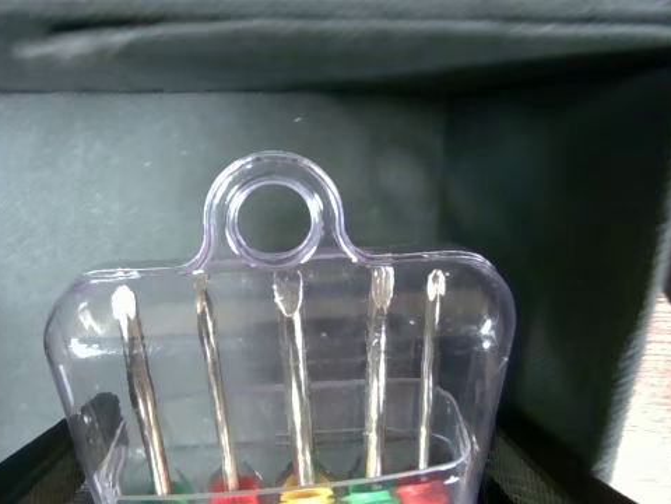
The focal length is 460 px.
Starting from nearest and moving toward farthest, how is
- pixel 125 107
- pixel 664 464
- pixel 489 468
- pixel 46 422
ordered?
pixel 489 468 → pixel 125 107 → pixel 46 422 → pixel 664 464

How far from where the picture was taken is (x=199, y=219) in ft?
0.425

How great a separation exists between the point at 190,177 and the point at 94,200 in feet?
0.095

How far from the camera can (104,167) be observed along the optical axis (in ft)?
0.402

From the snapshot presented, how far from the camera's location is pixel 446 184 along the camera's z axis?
13.6 cm

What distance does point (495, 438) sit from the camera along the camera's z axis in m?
0.079

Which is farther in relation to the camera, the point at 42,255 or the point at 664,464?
the point at 664,464

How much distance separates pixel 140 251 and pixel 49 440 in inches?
2.81

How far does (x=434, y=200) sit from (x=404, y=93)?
0.106ft

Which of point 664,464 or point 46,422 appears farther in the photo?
point 664,464

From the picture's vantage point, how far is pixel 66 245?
0.416 feet

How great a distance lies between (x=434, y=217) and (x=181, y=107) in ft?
0.262

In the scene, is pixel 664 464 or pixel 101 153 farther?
pixel 664 464

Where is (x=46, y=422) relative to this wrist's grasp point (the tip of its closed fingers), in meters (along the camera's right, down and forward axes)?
(-0.087, 0.022, 0.048)

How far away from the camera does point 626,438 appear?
17.8 centimetres

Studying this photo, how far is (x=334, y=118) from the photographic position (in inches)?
5.06

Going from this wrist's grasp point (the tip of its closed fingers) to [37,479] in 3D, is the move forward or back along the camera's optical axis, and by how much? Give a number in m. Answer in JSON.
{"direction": "back", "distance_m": 0.037}

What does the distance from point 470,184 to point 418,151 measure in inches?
0.68

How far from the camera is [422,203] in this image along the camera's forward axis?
13.8 cm

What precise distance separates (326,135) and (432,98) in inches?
1.22

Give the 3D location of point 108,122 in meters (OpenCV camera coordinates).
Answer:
(-0.063, -0.036, 0.120)

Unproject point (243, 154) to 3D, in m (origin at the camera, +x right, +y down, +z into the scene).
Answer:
(-0.026, -0.028, 0.127)

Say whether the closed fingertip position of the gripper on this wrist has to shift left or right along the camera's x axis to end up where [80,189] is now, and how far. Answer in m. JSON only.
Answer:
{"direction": "left", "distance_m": 0.064}

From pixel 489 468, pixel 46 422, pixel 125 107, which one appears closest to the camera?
pixel 489 468

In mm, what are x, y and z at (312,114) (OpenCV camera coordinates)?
(-7, -39, 127)

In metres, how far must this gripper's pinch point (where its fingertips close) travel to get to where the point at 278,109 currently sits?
0.081

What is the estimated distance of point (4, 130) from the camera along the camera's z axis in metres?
0.116
